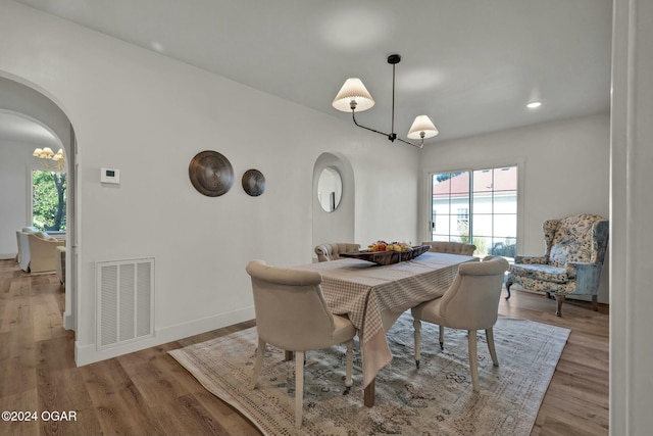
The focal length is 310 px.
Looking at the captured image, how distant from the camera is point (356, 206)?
4.79 meters

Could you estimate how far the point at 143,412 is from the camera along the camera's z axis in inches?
73.1

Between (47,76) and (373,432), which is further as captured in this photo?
(47,76)

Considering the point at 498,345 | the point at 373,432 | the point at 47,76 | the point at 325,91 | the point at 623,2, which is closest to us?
the point at 623,2

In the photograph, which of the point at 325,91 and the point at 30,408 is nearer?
the point at 30,408

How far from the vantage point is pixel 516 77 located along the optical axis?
10.4 ft

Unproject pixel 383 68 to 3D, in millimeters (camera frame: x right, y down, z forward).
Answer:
(541, -1423, 3004)

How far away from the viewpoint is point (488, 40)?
8.29 ft

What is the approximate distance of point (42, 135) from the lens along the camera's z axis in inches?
261

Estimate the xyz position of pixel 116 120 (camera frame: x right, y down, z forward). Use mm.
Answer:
(-1733, -801, 2598)

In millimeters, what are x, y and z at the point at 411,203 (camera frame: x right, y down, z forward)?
(1618, -271, 5969)

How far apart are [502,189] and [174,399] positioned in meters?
5.28

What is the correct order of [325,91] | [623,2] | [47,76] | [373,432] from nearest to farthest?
[623,2], [373,432], [47,76], [325,91]

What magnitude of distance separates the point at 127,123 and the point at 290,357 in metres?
2.37

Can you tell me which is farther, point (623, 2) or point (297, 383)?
point (297, 383)

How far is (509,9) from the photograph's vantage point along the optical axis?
217 centimetres

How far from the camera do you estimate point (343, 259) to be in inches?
120

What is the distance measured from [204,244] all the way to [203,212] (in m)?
0.31

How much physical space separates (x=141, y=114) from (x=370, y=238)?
3512 mm

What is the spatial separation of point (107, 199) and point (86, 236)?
1.06ft

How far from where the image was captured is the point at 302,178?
403 cm

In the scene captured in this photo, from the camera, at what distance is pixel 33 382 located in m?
2.14

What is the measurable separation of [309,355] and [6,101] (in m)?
3.60
